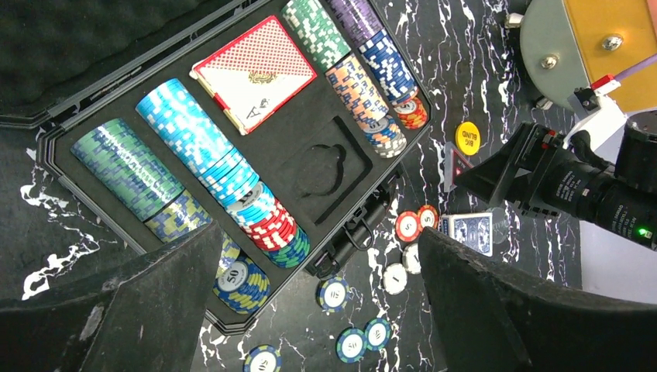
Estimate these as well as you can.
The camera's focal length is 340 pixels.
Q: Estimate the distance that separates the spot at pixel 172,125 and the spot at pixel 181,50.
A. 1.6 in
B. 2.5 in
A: B. 2.5 in
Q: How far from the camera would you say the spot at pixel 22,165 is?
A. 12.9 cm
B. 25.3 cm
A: B. 25.3 cm
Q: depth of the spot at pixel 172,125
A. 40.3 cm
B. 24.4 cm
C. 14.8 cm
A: B. 24.4 cm
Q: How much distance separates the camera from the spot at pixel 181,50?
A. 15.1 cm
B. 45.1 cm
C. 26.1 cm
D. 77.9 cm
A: C. 26.1 cm
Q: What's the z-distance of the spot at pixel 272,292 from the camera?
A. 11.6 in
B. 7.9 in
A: A. 11.6 in
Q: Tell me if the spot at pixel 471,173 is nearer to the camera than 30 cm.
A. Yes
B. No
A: B. No
